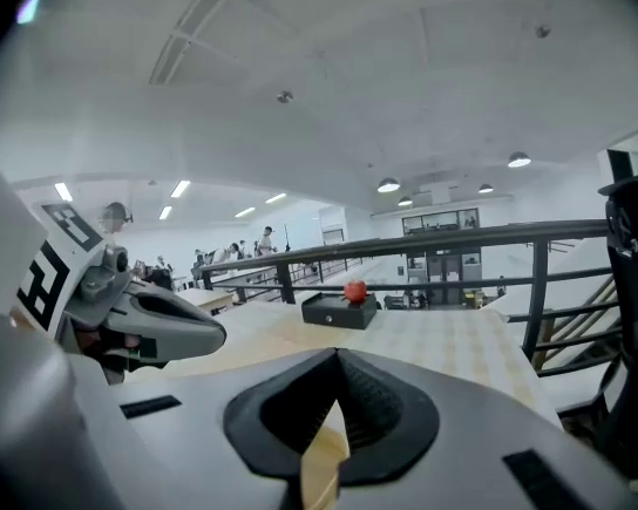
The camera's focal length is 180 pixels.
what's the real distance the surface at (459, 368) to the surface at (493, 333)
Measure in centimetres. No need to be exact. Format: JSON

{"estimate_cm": 19}

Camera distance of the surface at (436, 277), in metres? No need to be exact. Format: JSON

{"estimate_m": 6.25}

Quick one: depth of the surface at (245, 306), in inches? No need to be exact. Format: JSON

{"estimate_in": 42}

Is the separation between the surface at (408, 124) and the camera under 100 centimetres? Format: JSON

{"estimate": false}

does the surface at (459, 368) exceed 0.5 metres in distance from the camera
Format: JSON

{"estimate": false}

